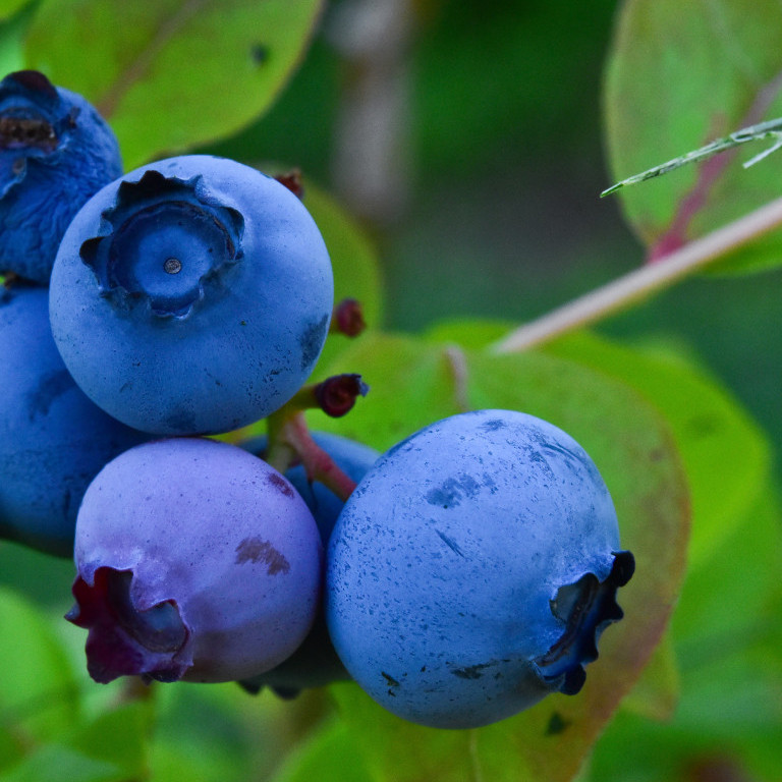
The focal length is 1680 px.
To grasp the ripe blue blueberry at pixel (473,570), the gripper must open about 1.6cm.
